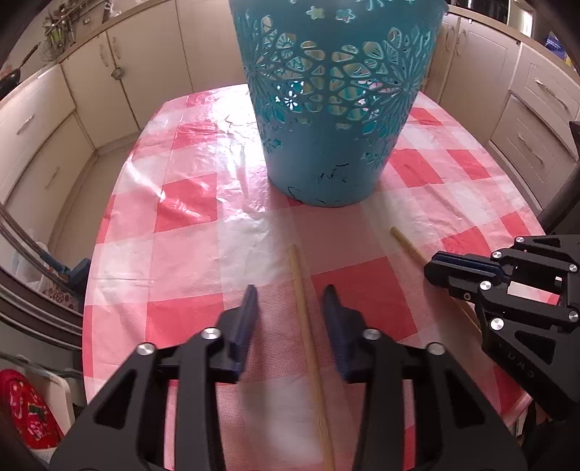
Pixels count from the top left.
depth of the spot at 443,242
~147 millimeters
please estimate depth for the red-and-white checked tablecloth at 189,203
~170 millimeters
Figure out the depth difference between the spot at 238,161 and the closer spot at 172,259
~56 millimeters
Could you check which is nearer to the camera, the spot at 473,255 or the spot at 359,206?
The spot at 473,255
Which is the more distant of the spot at 329,372 and the spot at 275,299?
The spot at 275,299
Find the real distance, not the image one, between the red-and-white checked tablecloth at 189,203 and the spot at 443,242.
~209 millimeters
